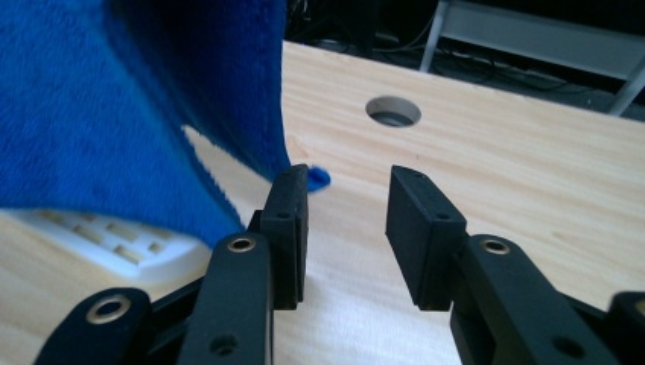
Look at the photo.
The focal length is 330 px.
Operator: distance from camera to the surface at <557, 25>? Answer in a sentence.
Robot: The camera is separated from the surface at <557, 25> by 121.7 cm.
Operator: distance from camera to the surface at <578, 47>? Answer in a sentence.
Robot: The camera is separated from the surface at <578, 47> by 122.8 cm.
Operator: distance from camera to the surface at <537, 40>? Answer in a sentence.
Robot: The camera is separated from the surface at <537, 40> by 127.1 cm.
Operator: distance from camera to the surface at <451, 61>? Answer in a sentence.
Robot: The camera is separated from the surface at <451, 61> by 177.1 cm.
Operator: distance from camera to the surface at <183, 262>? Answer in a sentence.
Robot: The camera is separated from the surface at <183, 262> by 16.9 cm.
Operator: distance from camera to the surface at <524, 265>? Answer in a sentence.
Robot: The camera is separated from the surface at <524, 265> by 6.4 cm.
